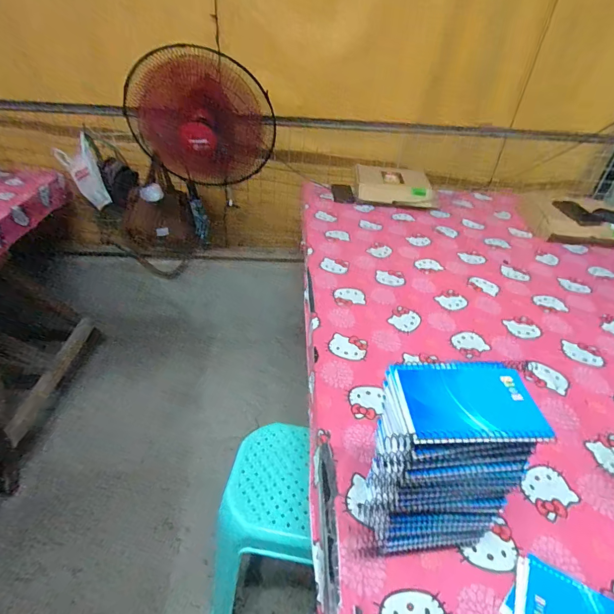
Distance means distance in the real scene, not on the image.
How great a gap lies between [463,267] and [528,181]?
881 mm

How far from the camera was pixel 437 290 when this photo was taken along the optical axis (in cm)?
99.1

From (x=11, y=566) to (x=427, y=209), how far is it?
1.759 metres

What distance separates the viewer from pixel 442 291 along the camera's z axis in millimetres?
992

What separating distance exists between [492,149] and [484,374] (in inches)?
61.60

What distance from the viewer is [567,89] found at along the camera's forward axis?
5.445 feet

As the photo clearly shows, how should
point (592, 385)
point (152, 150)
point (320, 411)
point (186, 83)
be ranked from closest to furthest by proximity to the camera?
point (320, 411), point (592, 385), point (186, 83), point (152, 150)

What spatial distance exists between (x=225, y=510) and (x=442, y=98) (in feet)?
5.977

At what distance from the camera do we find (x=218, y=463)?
1500 mm

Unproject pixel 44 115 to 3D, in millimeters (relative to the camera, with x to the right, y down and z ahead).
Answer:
(-1220, -894, 1775)

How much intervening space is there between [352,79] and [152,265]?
4.010 feet

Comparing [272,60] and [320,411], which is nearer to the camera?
[320,411]

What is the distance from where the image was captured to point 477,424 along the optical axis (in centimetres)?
35.1

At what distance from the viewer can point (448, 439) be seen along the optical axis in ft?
1.114

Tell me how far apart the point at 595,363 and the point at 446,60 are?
1.442 metres

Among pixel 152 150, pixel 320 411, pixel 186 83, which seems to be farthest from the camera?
pixel 152 150

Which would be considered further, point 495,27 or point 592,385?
point 495,27

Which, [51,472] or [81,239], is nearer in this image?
[51,472]

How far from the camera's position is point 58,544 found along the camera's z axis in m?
1.213

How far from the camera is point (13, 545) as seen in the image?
1.154 metres

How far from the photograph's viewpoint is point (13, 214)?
1293 mm

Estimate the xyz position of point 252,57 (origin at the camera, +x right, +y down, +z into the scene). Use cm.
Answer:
(-22.1, -100.5, 153.5)

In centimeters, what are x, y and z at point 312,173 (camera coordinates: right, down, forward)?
(2.4, -56.9, 162.0)
